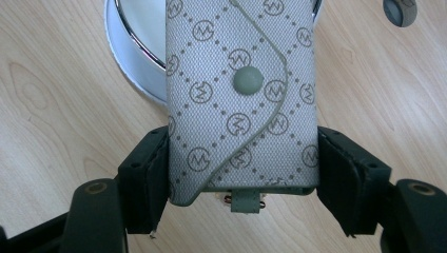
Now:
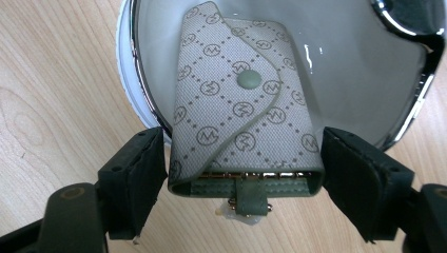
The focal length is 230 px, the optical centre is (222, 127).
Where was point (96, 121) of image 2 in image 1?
[91, 86]
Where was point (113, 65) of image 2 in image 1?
[103, 40]
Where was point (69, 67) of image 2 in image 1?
[67, 44]
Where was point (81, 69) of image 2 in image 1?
[77, 44]
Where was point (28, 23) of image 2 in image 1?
[35, 12]
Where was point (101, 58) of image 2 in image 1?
[93, 35]
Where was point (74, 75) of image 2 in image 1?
[72, 49]
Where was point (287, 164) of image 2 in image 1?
moved
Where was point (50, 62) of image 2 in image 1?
[52, 40]
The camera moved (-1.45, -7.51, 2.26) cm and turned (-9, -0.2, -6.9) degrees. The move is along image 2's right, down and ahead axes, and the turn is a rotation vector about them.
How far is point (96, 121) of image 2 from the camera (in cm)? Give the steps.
Match in image 1: (91, 86)
Lens distortion: small
Without the rotation = (91, 86) rotated by (9, 0.2, 6.9) degrees = (94, 31)
Parallax in y = 31 - 121 = -90 px
Pixels from centre = 31 - 127 = -96 px
Depth = (focal length * move down - pixels from centre * move ahead) / parallax = (230 * (-7.51) - (-96) * 2.26) / (-90) = (-1727.3 - (-216.96)) / (-90) = -1510.34 / (-90) = 16.8 cm
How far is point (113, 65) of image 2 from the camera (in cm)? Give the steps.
Match in image 1: (103, 40)
Lens distortion: small
Without the rotation = (103, 40) rotated by (9, 0.2, 6.9) degrees = (109, -19)
Parallax in y = -19 - 65 = -84 px
Pixels from centre = -19 - 127 = -146 px
Depth = (focal length * move down - pixels from centre * move ahead) / parallax = (230 * (-7.51) - (-146) * 2.26) / (-84) = (-1727.3 - (-329.96)) / (-84) = -1397.34 / (-84) = 16.6 cm
